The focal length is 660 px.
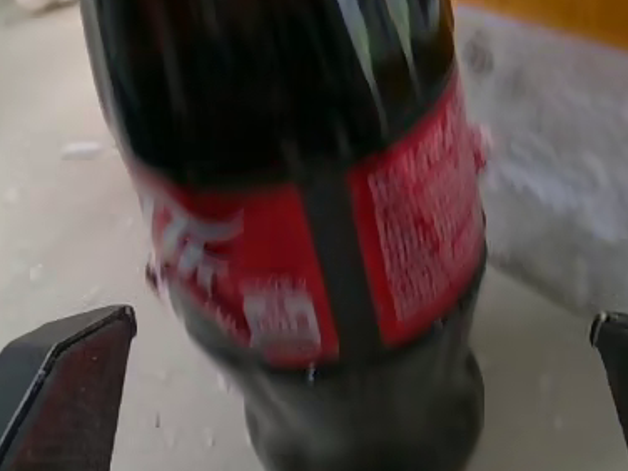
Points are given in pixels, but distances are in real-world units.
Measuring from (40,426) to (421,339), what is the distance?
71 mm

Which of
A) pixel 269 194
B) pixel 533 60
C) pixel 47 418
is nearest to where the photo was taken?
pixel 47 418

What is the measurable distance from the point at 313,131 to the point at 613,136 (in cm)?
7.8

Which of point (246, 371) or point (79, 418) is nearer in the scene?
point (79, 418)

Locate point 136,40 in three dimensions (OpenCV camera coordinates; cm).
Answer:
(-2.4, -2.6, 9.0)

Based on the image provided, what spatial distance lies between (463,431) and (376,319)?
6.4 centimetres

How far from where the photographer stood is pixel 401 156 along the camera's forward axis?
0.098 metres

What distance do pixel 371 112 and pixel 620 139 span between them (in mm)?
70

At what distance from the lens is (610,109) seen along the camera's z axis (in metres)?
0.137

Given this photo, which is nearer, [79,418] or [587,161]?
[79,418]

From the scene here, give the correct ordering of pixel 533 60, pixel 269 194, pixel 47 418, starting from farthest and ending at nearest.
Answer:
pixel 533 60
pixel 269 194
pixel 47 418

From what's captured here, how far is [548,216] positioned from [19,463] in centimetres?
14.0

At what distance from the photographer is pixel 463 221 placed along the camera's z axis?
4.48 inches

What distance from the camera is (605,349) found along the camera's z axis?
10.0 cm

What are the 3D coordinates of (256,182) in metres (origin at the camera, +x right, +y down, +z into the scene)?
(-0.008, -0.007, 0.094)

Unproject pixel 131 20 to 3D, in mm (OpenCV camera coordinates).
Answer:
(-25, -29, 89)

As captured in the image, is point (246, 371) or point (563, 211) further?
point (563, 211)

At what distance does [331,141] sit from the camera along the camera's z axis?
0.093m

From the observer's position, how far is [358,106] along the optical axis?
0.093 m

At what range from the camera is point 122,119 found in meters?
0.098

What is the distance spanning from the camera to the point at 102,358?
0.285 ft

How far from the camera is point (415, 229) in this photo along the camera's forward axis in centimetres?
10.5

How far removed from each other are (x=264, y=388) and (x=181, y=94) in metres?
0.058
